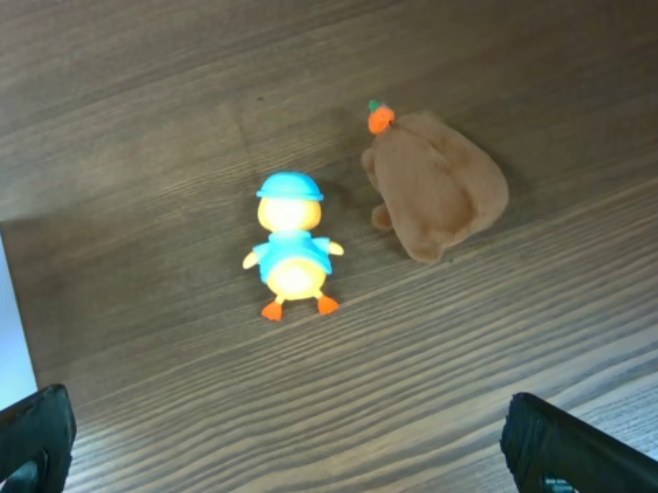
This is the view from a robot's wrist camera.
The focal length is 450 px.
In this photo, of point [395, 201] and point [305, 134], the one closer to the camera is point [395, 201].
The z-distance from the camera to point [366, 223] is 39.1 centimeters.
The camera is separated from point [37, 296] by 36.9 centimeters.
Point [381, 247] sits 38.6 centimeters from the camera.
The camera is separated from point [326, 28] by 44.3 centimeters.
